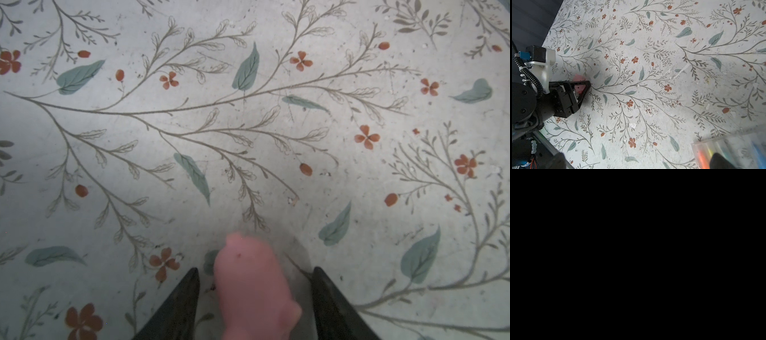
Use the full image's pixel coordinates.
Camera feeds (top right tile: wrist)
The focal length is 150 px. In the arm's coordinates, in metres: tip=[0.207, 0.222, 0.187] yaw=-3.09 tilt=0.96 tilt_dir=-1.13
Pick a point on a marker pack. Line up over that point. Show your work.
Marker pack: pixel (752, 164)
Where the gripper would land: (687, 149)
Gap right in the picture ~ 0.082 m
Gap up in the picture ~ -0.015 m
Picture right, in the arm's axes = (cos(yaw), sin(yaw)) = (cos(-3.09), sin(-3.09)) = (-0.999, -0.052)
Picture up, in the arm's axes = (-sin(yaw), cos(yaw)) = (0.052, -0.999)
Move = gap right * picture right + gap up * picture up = 0.082 * (-0.999, -0.052) + (-0.015) * (0.052, -0.999) = (-0.083, 0.011) m
New position = tip + move = (0.207, 0.222) + (-0.083, 0.011) = (0.124, 0.233) m
Length of the move = sqrt((-0.083)**2 + 0.011**2) = 0.084 m
Already lined up (within 0.02 m)? 0.084 >= 0.02, so no
